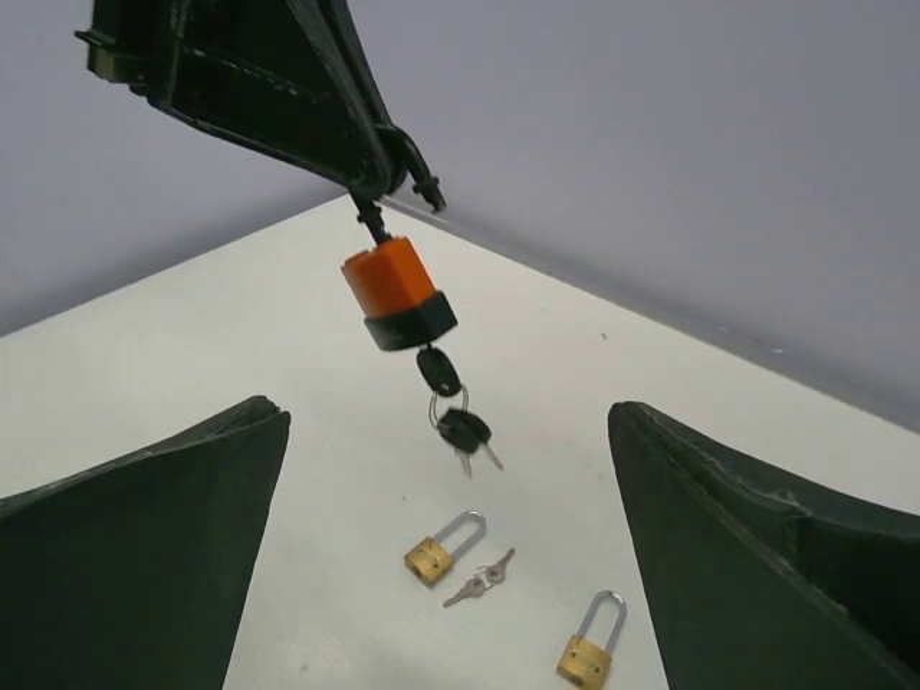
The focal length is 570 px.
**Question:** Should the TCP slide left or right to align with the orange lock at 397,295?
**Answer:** left

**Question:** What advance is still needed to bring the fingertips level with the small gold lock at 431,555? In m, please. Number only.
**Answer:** 0.073

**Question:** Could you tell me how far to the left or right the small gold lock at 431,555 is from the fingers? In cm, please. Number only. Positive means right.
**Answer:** -1.7

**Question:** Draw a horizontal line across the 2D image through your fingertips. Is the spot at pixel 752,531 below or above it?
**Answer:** below

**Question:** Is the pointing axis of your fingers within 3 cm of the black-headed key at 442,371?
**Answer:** no

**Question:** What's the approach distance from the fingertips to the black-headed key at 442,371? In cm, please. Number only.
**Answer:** 5.9

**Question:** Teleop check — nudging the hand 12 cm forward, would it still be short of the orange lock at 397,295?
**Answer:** no

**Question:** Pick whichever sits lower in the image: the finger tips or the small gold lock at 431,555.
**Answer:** the small gold lock at 431,555

